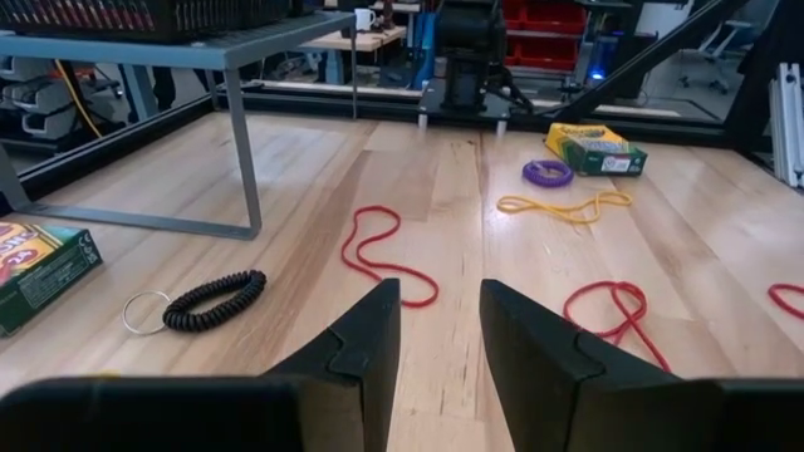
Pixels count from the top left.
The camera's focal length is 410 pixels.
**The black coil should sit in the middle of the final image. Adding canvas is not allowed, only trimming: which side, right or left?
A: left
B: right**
B

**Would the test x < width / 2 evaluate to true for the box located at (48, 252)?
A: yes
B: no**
A

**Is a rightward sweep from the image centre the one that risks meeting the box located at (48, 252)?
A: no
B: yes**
A

